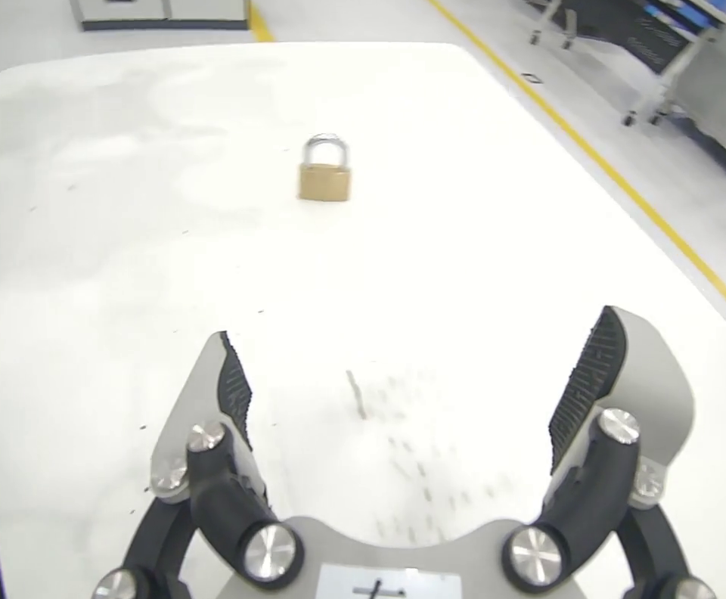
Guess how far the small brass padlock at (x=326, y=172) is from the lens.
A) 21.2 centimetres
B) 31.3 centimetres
B)
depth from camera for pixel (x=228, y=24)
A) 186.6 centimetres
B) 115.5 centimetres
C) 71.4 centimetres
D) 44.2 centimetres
A)
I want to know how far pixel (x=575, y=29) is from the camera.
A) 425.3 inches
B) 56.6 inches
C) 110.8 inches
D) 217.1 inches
C)
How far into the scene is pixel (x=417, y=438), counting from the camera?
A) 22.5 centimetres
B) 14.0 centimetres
A)
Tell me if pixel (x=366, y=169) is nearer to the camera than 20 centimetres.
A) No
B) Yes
A)
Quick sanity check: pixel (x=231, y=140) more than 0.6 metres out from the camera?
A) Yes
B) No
B)
